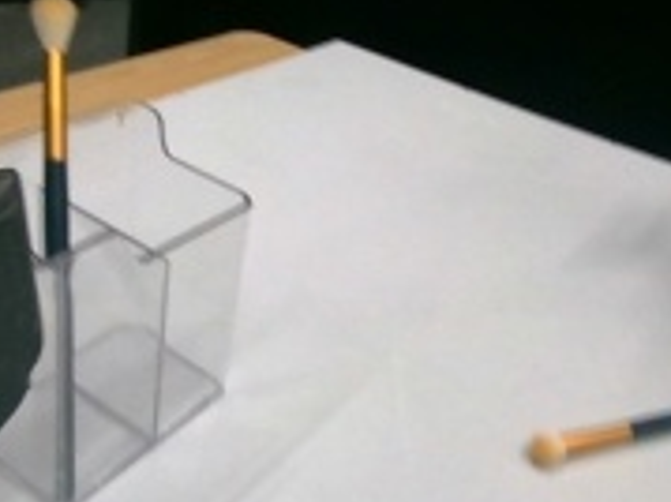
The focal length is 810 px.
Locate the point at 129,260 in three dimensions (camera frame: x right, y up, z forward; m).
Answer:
(-0.058, -0.003, 0.230)

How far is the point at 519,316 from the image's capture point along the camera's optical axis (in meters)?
0.401

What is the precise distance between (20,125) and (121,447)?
31.2 centimetres

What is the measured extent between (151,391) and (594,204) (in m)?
0.352

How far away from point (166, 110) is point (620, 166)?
0.323m

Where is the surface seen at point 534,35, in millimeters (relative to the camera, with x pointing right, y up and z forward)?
(271, 294, 1103)

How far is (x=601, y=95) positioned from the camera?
1.049 m

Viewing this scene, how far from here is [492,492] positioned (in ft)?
0.984

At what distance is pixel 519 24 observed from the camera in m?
1.119

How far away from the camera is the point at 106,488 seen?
0.891ft

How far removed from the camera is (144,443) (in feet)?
0.925

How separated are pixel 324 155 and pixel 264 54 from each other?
0.227 metres

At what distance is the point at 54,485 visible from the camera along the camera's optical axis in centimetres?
24.7

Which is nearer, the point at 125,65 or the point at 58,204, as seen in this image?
the point at 58,204

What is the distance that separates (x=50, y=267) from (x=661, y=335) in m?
0.315

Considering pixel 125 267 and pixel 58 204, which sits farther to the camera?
pixel 58 204

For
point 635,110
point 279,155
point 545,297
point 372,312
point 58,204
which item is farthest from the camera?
point 635,110

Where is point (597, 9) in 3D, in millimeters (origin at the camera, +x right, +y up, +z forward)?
(334, 309, 1030)

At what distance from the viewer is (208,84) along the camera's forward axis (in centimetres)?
62.8

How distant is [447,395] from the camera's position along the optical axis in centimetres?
34.2

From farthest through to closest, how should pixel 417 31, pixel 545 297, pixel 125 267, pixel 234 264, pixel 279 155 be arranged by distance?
pixel 417 31 → pixel 279 155 → pixel 545 297 → pixel 234 264 → pixel 125 267

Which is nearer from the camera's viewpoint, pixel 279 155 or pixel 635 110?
pixel 279 155

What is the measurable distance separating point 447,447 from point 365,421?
0.033 m
